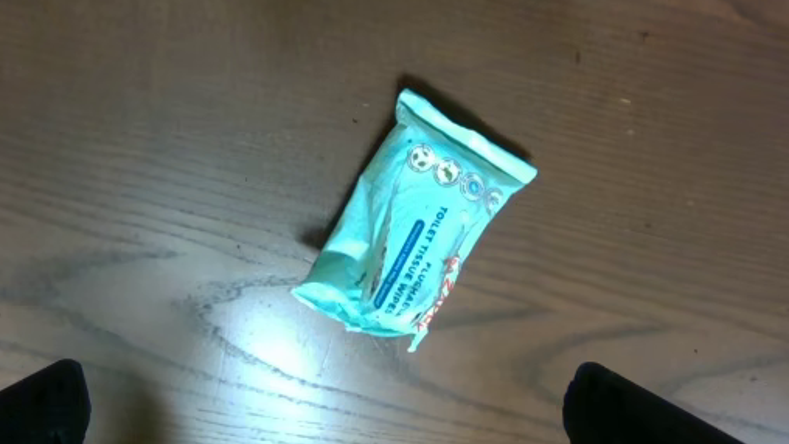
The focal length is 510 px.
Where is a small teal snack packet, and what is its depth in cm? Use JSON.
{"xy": [438, 182], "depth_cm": 24.5}
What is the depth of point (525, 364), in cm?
31.4
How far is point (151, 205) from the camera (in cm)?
27.4
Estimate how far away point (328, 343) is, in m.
0.302
